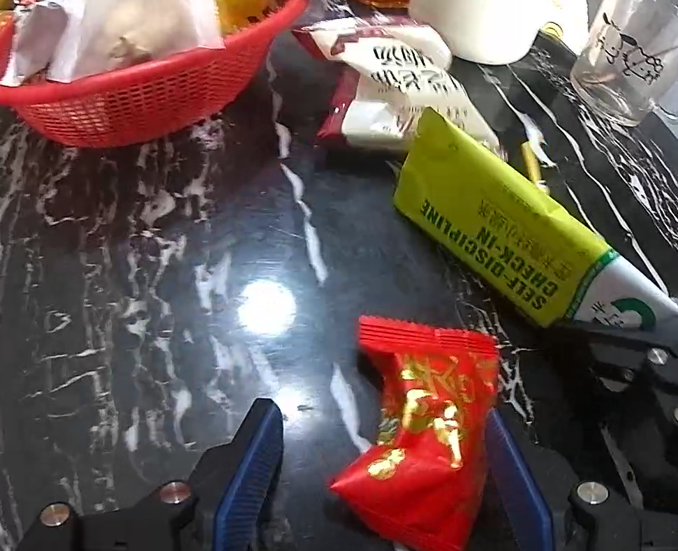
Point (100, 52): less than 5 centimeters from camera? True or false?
false
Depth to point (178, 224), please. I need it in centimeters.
I'd say 16.9 centimeters.
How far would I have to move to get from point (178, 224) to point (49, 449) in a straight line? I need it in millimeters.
That's roughly 102 millimeters.
